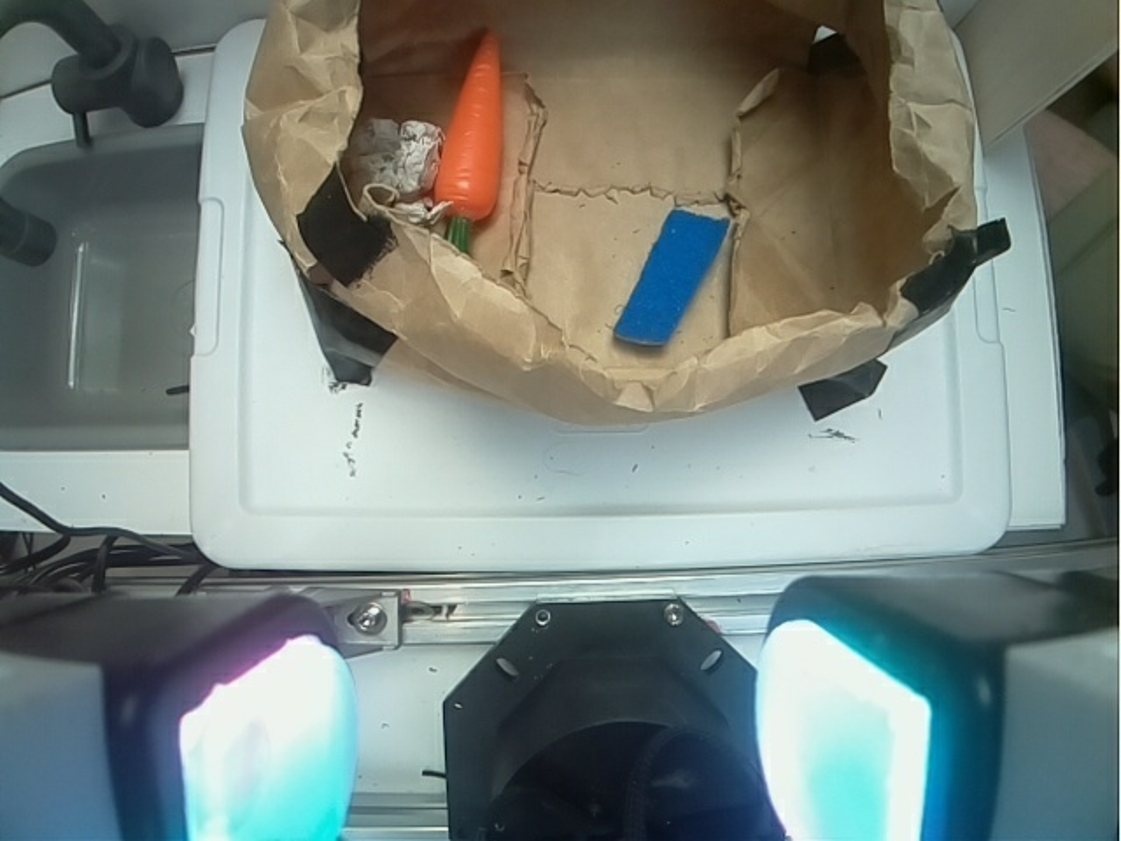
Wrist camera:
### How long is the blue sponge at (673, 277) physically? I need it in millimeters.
I'd guess 69 mm.

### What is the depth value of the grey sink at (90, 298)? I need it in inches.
Approximately 14.2 in.

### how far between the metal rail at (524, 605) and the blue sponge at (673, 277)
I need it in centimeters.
Estimated: 17.3 cm.

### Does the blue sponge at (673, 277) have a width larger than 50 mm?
no

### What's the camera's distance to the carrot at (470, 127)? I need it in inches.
That's 10.7 in.

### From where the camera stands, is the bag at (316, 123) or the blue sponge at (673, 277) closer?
Looks like the bag.

